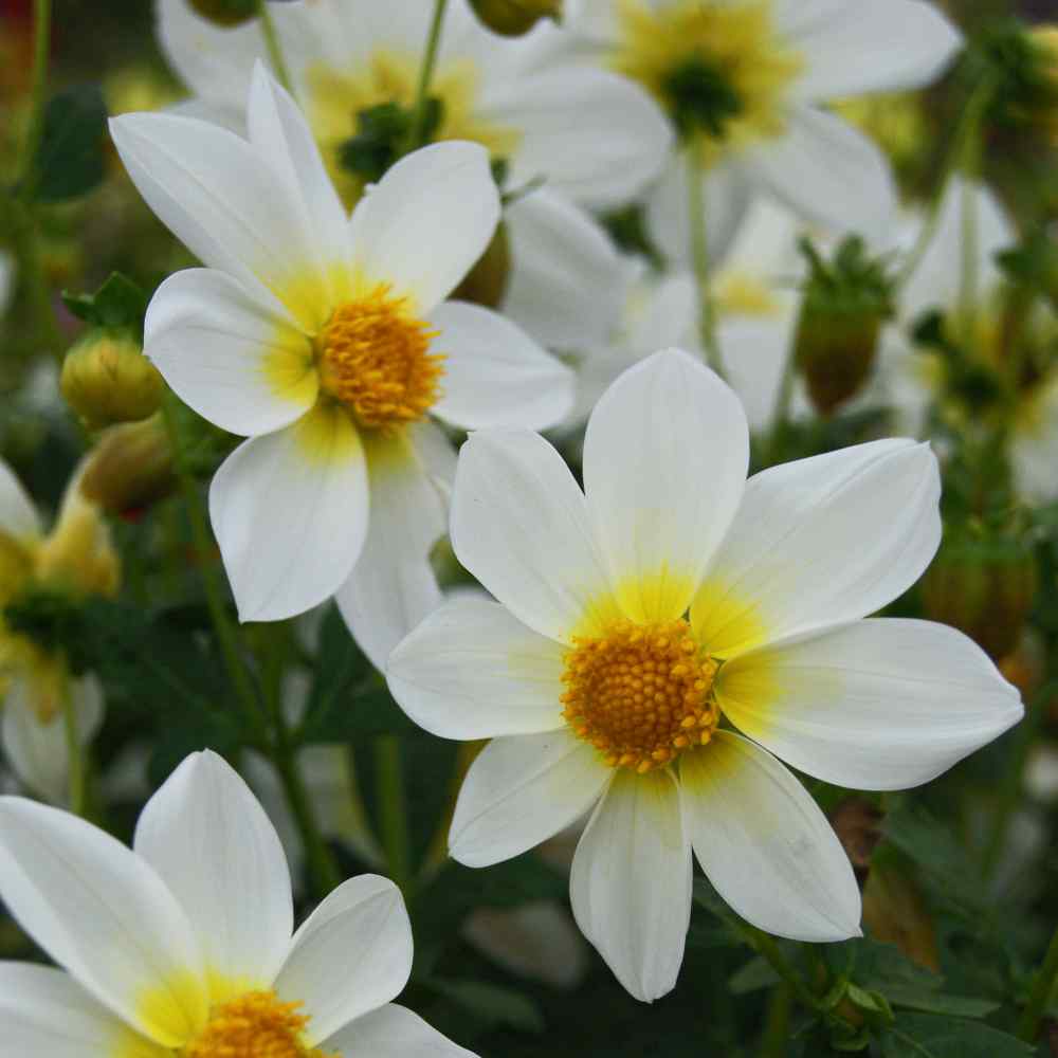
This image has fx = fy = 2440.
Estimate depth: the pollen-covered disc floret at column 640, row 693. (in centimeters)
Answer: It's roughly 31.2 centimeters from the lens.
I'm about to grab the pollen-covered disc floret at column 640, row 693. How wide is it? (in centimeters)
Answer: Best guess: 2.0 centimeters.
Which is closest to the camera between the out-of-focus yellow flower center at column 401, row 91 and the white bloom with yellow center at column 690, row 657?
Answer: Going with the white bloom with yellow center.
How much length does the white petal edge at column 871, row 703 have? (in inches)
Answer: Maybe 1.5 inches.
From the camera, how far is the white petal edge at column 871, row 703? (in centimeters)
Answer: About 30.4 centimeters.
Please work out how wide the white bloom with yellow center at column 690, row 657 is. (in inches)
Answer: It measures about 3.1 inches.
